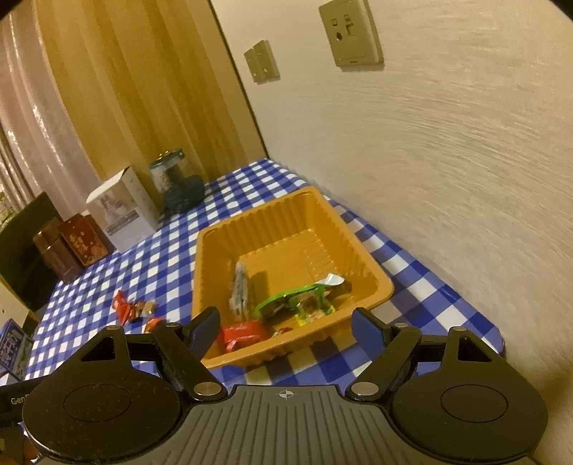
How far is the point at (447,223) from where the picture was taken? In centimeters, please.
24.6 centimeters
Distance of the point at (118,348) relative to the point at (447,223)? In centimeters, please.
29.1 centimeters
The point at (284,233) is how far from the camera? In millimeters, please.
457 millimeters
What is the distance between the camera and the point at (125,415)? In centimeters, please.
4.2 centimeters
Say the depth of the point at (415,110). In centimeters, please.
21.0 centimeters
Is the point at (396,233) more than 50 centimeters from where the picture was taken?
No
